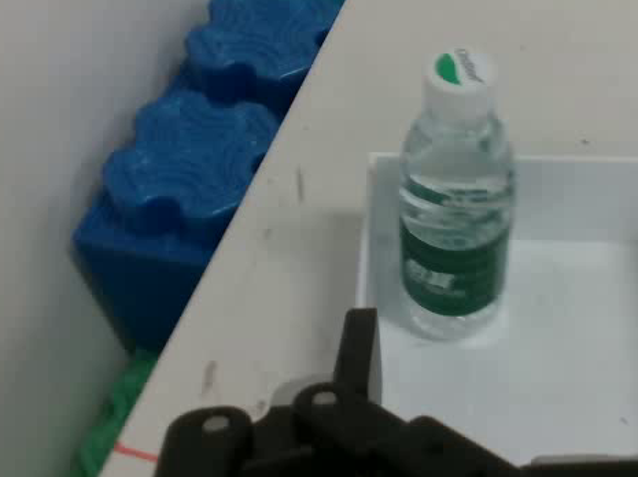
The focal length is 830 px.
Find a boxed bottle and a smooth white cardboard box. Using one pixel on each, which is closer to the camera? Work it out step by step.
Boxed bottle: at (456, 200), depth ≈ 39.5 cm
Smooth white cardboard box: at (586, 354), depth ≈ 48.1 cm
Depths: 39.5 < 48.1
Closer: boxed bottle
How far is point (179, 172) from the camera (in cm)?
60.7
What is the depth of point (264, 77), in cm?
67.3
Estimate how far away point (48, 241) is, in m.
0.61
